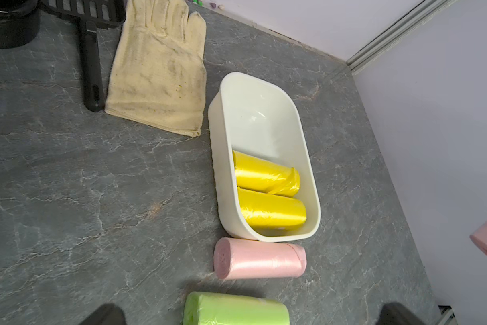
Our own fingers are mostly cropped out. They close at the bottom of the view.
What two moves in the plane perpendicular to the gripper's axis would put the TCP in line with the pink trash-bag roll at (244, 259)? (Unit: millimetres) left by 1 mm, down by 163 mm
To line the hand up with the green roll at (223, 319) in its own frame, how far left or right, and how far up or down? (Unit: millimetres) left by 25 mm, down by 189 mm
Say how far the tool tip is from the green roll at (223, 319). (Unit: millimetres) 232 mm
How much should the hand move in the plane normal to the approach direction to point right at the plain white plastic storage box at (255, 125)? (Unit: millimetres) right by 18 mm, down by 76 mm
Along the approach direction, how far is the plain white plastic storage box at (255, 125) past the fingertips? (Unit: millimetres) 414 mm
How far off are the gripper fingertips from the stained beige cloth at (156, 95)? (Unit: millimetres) 351 mm
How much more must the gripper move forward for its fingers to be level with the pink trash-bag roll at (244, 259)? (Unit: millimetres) 190 mm
